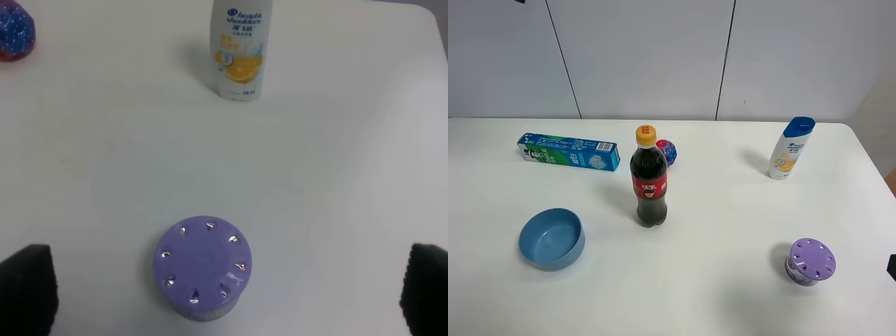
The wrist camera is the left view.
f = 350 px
What width must the gripper clear to close on the purple-lidded jar located at 203,267?

About 8.5 cm

